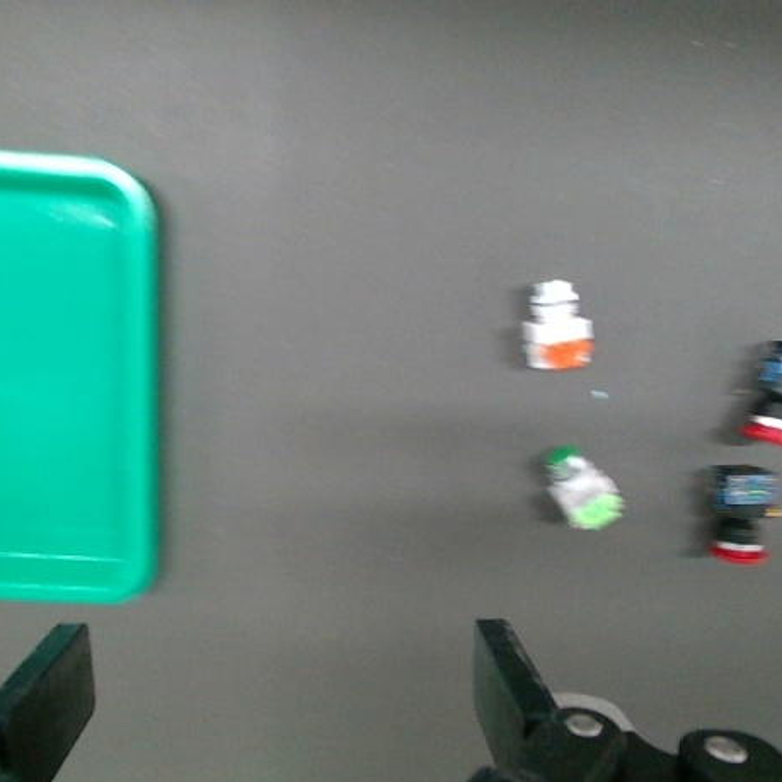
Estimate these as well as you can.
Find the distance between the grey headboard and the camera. No grey headboard in view, so I can't say.
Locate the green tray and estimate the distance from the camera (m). x=143, y=392, 0.480m
